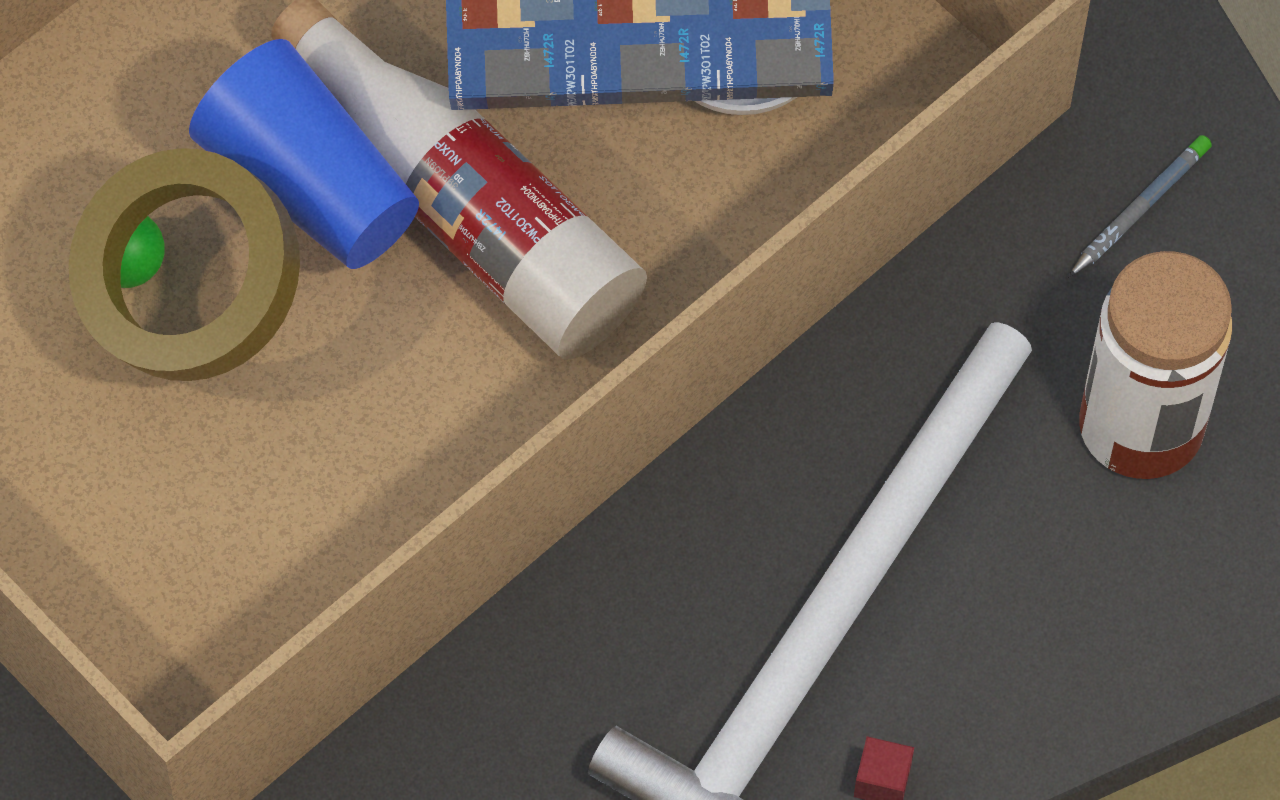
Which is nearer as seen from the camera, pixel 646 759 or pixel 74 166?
pixel 646 759

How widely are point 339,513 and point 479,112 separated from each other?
0.235m

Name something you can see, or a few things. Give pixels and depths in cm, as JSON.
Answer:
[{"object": "block", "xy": [883, 770], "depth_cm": 229.8}, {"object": "jar", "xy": [1156, 365], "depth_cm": 228.0}]

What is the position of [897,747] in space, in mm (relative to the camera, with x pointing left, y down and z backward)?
(-123, 165, -2303)

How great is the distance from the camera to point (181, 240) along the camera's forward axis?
2.441 metres

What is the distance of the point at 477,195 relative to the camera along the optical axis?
2.388 metres

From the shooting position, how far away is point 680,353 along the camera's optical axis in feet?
7.584

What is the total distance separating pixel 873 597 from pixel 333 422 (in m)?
0.281

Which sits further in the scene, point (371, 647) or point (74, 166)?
point (74, 166)

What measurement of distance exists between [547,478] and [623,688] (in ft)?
0.381

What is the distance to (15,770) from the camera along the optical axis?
231.7cm

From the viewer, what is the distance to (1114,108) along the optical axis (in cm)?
248.4

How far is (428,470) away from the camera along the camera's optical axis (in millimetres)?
2386

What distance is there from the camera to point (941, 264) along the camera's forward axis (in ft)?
8.016

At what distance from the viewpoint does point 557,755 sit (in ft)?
7.625

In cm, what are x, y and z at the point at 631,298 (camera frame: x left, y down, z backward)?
(0.4, -5.0, -240.6)

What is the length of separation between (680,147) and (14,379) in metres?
0.358
